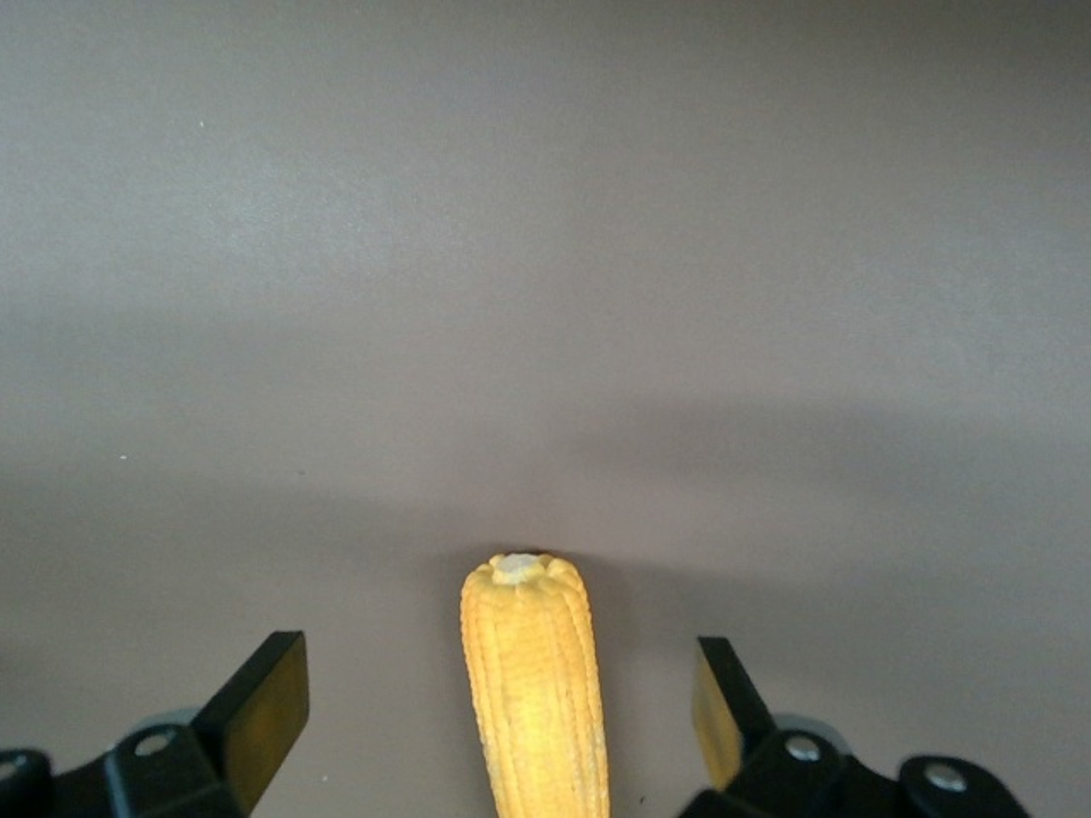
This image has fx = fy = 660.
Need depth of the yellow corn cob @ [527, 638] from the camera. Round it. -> ~24 cm.
